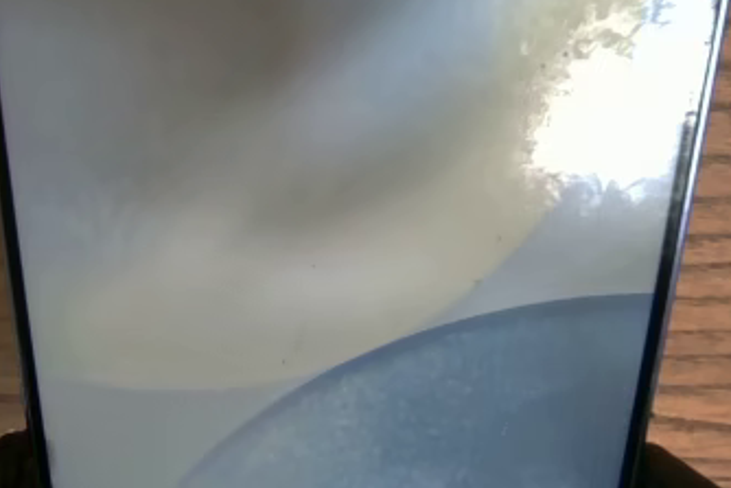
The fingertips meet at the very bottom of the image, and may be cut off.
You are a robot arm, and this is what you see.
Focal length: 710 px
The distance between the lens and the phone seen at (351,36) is 7 cm.
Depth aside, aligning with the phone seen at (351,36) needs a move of 0 cm right and 6 cm up.
